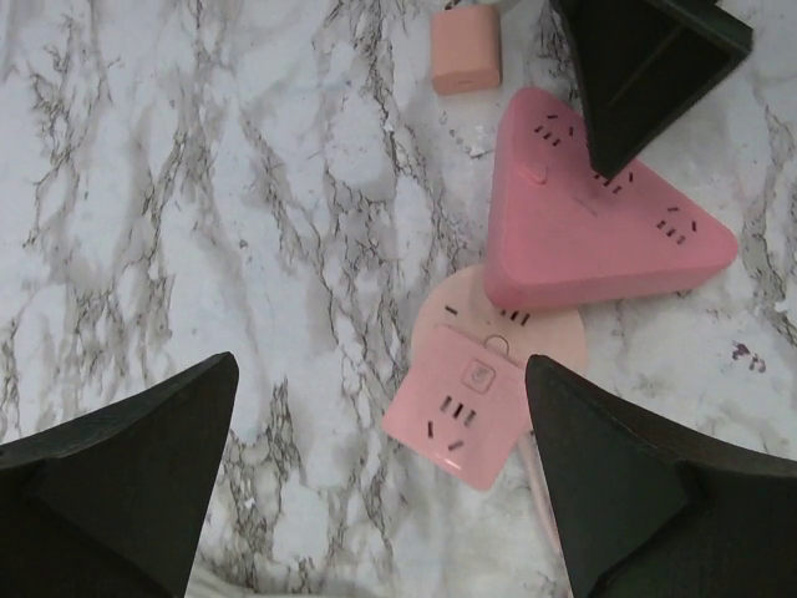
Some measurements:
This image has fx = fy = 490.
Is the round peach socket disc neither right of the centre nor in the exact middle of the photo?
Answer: No
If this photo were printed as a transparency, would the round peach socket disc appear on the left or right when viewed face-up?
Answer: Right
